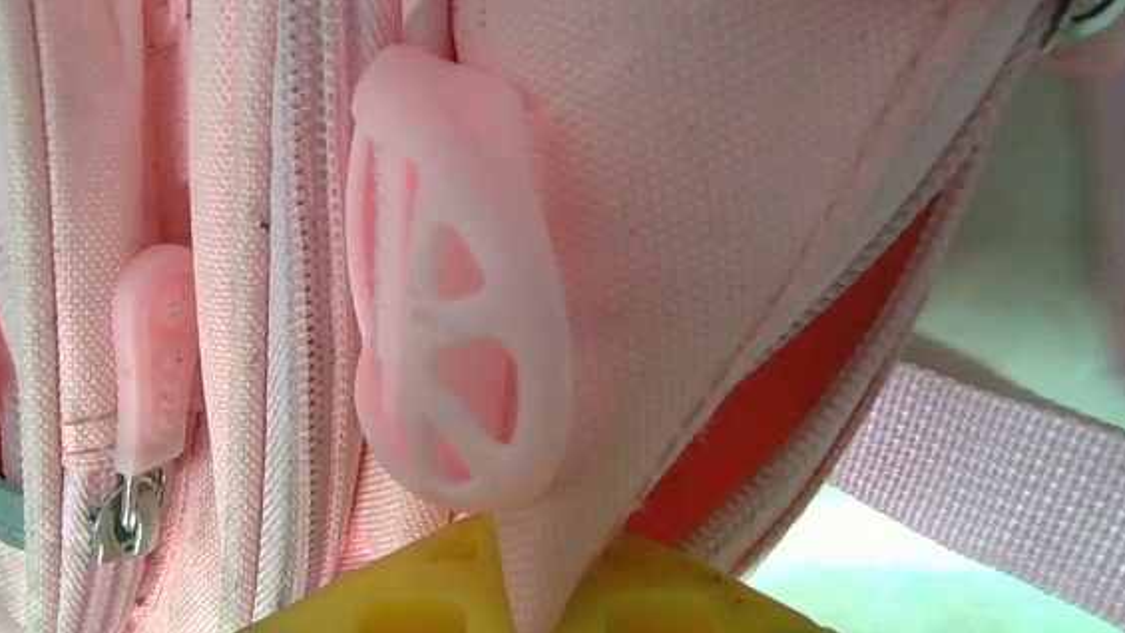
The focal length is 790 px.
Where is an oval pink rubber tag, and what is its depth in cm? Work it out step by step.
Position in the image: (454, 301)
Edges: (445, 59), (472, 512)
Apparent size = sqrt((472 - 445)**2 + (512 - 59)**2) = 454 px
True size ~ 4.2 cm
Distance from the camera = focal length * true size / apparent size = 790 * 4.2 / 454 = 7.3 cm
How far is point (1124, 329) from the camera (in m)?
0.10
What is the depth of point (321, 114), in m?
0.08
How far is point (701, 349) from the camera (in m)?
0.07
